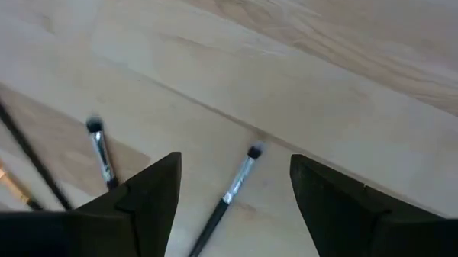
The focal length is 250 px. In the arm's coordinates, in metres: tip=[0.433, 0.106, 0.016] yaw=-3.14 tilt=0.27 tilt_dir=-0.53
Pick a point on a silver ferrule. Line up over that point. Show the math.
Silver ferrule: pixel (232, 187)
Where the gripper would land: (244, 144)
Error right in the picture ≈ -0.007 m
Error up in the picture ≈ -0.026 m
Picture right, in the arm's axes = (cos(yaw), sin(yaw)) = (cos(-3.14), sin(-3.14)) = (-1.000, -0.002)
Picture up, in the arm's axes = (-sin(yaw), cos(yaw)) = (0.002, -1.000)
Move = error right * picture right + error up * picture up = -0.007 * (-1.000, -0.002) + (-0.026) * (0.002, -1.000) = (0.007, 0.026) m
New position = tip + move = (0.433, 0.106) + (0.007, 0.026) = (0.440, 0.132) m
Length of the move = sqrt(0.007^2 + 0.026^2) = 0.027 m
Already lined up (within 0.02 m)? 0.027 >= 0.02, so no
